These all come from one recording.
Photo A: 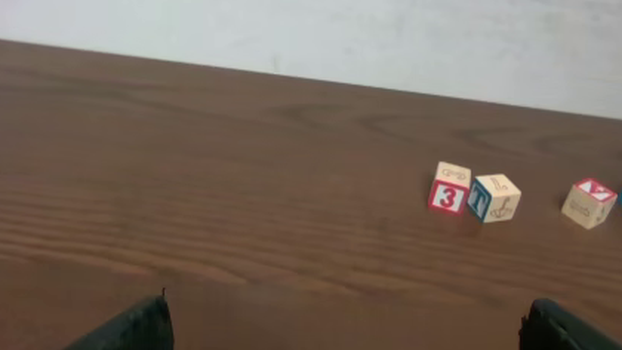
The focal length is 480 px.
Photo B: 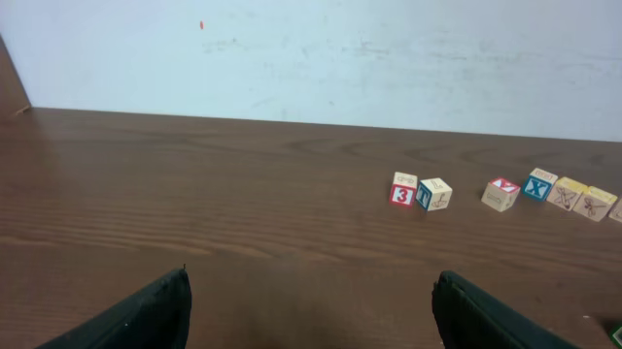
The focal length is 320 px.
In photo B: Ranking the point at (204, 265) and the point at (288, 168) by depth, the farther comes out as the point at (288, 168).
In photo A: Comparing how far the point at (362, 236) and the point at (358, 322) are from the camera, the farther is the point at (362, 236).
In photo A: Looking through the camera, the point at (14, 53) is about 22.6 in away.
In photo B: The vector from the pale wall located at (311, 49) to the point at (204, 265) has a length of 15.6 in.
